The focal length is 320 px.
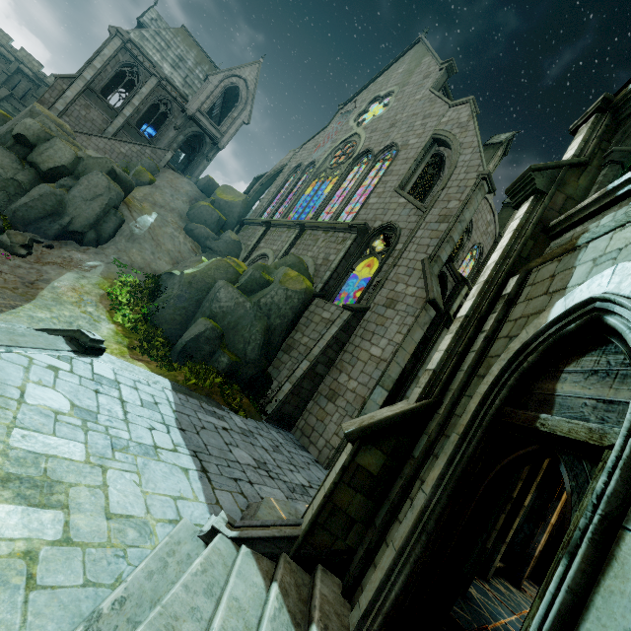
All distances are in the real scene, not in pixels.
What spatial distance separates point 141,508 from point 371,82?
34.7 metres

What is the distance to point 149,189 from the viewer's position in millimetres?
24031

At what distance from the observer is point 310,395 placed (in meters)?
13.6

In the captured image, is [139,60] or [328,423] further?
[139,60]

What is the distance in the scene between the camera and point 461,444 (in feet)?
11.2

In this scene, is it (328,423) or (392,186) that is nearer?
(328,423)

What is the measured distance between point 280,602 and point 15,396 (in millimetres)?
4766

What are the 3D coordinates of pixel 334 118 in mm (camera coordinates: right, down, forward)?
(1817, -18586, 29812)

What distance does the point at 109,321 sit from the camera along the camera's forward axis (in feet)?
42.1

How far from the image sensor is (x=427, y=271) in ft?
42.8

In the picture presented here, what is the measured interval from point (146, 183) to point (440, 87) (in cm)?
2259

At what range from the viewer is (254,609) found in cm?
329

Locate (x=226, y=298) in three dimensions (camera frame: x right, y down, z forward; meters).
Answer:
(-3.97, -0.77, 14.02)

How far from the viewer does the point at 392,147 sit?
67.7 feet

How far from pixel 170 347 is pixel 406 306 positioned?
9.95 m

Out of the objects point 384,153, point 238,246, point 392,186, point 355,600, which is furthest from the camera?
point 238,246

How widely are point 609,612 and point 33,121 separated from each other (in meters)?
24.5

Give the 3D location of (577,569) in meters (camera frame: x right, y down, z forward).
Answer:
(1.36, 1.32, 1.64)

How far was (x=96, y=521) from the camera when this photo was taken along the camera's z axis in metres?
3.63

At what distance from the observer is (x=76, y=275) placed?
1392 cm

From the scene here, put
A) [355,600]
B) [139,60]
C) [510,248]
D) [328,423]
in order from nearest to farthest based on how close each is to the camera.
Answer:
1. [355,600]
2. [510,248]
3. [328,423]
4. [139,60]

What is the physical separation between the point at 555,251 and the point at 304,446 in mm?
11031

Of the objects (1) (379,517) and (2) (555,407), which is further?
(1) (379,517)
